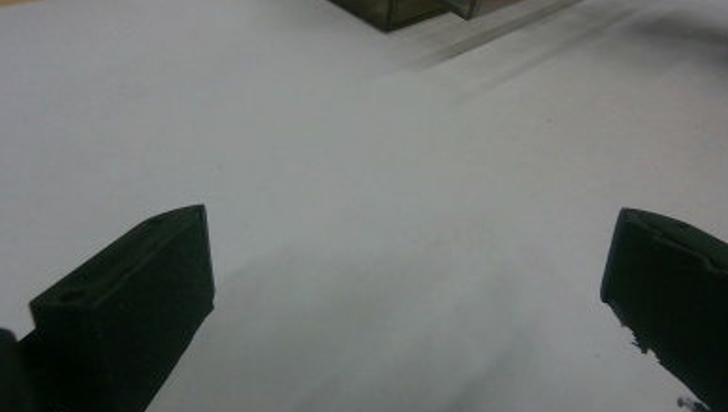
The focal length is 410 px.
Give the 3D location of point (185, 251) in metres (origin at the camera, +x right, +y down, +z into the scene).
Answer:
(-0.034, 0.009, 0.078)

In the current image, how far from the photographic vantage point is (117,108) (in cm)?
21.6

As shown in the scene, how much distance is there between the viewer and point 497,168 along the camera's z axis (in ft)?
0.665

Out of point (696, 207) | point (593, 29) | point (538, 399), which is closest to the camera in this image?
point (538, 399)

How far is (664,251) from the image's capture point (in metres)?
0.072

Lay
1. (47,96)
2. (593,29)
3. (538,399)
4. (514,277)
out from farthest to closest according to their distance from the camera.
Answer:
(593,29) → (47,96) → (514,277) → (538,399)

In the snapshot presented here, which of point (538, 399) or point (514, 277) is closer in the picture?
point (538, 399)

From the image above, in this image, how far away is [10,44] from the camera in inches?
9.87

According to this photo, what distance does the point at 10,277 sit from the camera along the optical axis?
149 millimetres

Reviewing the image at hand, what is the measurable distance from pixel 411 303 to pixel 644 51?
283 mm

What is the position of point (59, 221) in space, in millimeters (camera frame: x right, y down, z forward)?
(-125, 6, 166)

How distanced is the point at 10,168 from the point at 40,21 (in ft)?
0.485

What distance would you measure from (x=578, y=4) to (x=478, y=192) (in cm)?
26.3

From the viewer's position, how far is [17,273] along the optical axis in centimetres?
15.0

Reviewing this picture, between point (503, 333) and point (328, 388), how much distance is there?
64mm

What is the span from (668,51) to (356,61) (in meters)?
0.236

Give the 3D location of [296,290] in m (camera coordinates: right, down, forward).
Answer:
(-0.025, 0.032, 0.152)

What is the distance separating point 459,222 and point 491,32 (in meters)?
0.191

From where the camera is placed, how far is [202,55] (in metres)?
0.256

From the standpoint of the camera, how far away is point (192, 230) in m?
0.080

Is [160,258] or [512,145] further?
[512,145]

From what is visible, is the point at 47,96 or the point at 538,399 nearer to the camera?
the point at 538,399

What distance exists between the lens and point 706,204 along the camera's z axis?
0.641 feet
